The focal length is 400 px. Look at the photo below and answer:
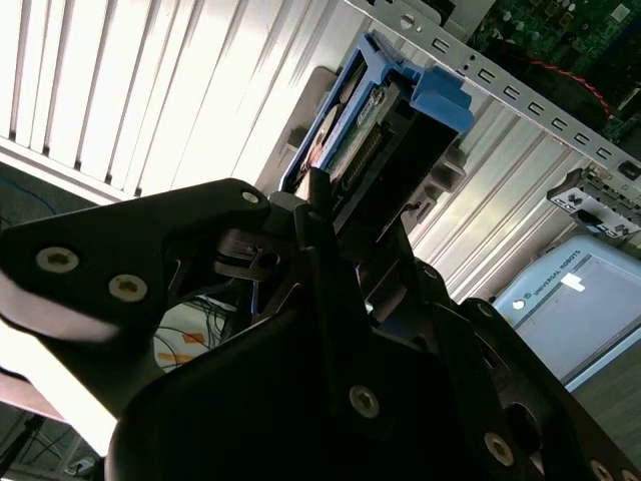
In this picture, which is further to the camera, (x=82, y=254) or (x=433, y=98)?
(x=433, y=98)

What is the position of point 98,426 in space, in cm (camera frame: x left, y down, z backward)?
(3.6, 3.1, -6.4)

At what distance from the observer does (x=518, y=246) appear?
53.2cm

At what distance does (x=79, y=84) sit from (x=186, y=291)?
0.461 metres

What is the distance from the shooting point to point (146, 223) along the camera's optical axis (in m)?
0.084

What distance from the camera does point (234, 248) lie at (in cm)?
10.5

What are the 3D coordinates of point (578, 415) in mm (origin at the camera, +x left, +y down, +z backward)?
(-61, 42, -92)

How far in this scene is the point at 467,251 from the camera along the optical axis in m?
0.541

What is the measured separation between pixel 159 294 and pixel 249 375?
0.022 meters

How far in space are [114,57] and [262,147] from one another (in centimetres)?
18.5

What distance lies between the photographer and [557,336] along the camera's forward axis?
22.93 inches

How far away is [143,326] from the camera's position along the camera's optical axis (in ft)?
0.219

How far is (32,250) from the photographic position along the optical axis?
0.067 metres

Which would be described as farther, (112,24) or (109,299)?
(112,24)

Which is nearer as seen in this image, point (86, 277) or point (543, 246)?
point (86, 277)

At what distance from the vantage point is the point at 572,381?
642 mm

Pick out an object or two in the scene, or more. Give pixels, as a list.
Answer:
- disk (374, 139)

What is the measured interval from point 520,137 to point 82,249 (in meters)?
0.484
